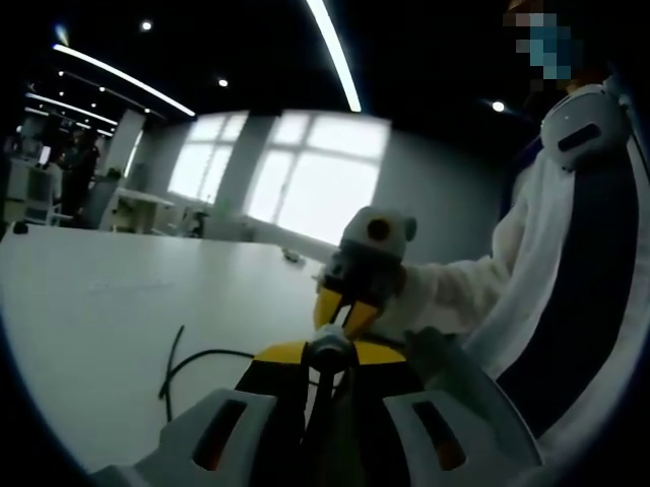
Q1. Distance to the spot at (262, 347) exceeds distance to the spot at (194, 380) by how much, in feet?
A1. 0.6 feet.

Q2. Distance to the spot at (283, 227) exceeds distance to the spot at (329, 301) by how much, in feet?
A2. 8.3 feet.

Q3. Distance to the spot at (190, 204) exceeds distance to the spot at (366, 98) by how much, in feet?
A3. 2.6 feet.

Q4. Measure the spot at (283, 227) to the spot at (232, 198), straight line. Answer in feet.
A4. 3.2 feet.

